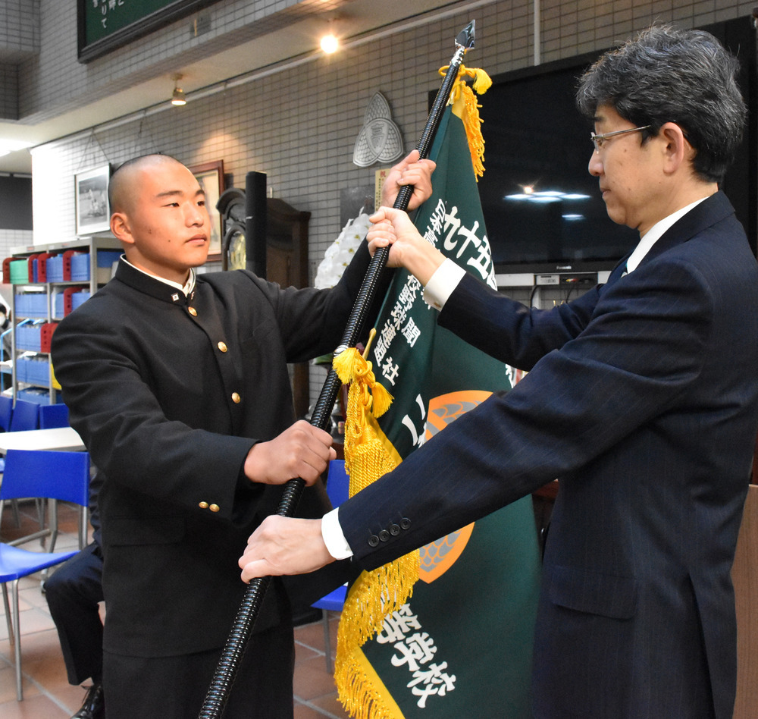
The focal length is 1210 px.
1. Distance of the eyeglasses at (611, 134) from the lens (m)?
The depth is 1.846 m.
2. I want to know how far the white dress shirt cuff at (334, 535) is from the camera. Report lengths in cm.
Roughly 174.6 cm.
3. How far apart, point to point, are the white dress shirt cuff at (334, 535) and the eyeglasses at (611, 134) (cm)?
That's roughly 73.5 cm.
